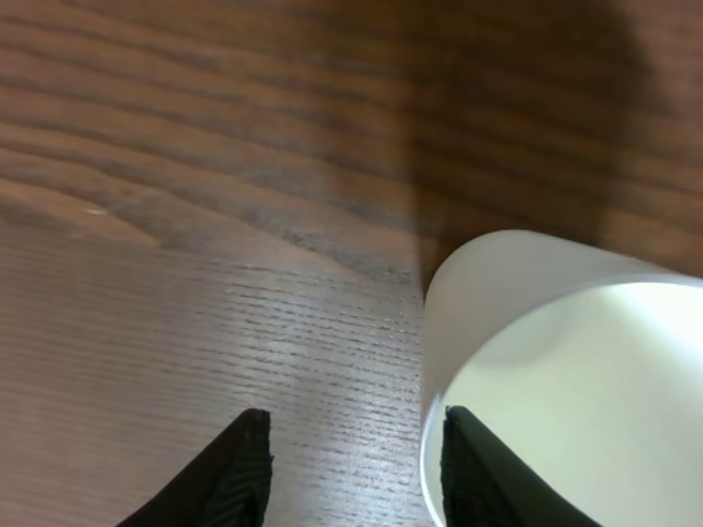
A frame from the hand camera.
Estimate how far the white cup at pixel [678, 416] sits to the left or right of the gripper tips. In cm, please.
Right: 8.7 cm
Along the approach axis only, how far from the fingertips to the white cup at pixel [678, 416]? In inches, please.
~0.9 in
